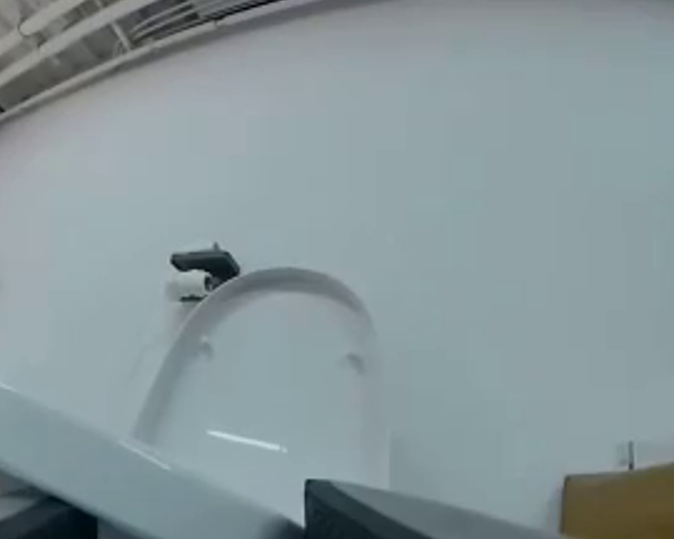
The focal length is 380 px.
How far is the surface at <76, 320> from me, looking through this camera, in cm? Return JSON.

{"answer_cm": 96.2}

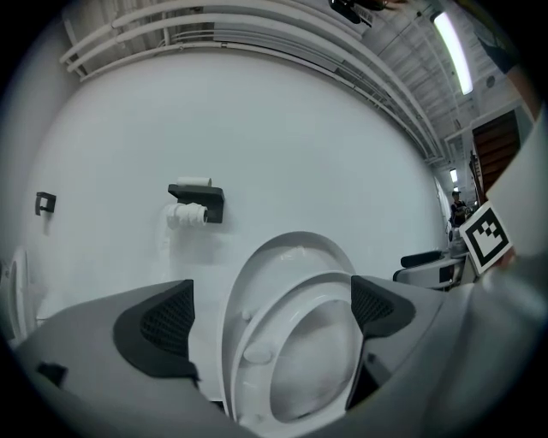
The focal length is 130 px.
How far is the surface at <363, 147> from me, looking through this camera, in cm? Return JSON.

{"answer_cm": 80.7}

